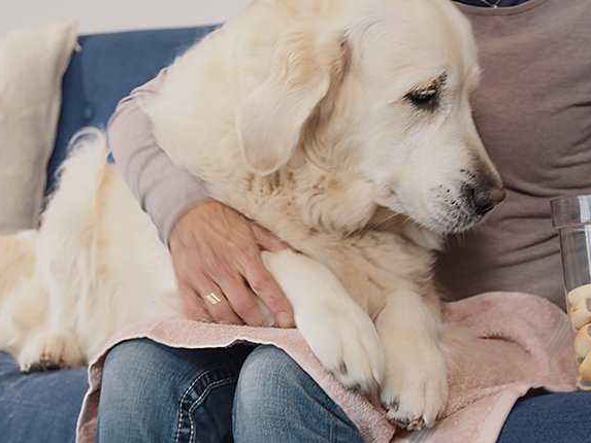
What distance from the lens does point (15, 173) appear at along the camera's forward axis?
236cm

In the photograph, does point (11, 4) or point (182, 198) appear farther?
point (11, 4)

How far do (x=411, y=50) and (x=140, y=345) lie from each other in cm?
55

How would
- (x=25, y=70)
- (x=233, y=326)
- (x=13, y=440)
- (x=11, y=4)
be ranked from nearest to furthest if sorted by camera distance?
(x=233, y=326) → (x=13, y=440) → (x=25, y=70) → (x=11, y=4)

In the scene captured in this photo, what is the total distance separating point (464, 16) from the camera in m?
1.44

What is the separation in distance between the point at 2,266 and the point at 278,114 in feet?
3.14

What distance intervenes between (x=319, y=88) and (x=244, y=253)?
0.25 meters

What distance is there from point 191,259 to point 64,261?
0.43 m

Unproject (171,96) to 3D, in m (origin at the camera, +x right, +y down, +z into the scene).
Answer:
(-0.20, -0.20, 1.49)

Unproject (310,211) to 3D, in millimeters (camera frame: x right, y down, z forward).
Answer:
(23, -14, 1369)

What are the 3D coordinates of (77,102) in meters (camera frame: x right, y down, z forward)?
(-0.58, -0.32, 2.49)

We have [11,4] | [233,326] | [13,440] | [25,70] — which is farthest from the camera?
[11,4]

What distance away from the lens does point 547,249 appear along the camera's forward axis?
5.18ft

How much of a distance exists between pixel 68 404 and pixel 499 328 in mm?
688

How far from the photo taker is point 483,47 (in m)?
1.60

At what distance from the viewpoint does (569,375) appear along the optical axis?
1.37 m

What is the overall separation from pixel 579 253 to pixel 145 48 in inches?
59.1

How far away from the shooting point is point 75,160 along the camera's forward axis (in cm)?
183

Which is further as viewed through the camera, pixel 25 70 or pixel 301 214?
pixel 25 70

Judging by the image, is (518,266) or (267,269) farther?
(518,266)

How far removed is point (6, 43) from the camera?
2432 mm

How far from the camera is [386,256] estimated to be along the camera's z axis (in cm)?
143

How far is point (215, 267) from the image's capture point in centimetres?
133
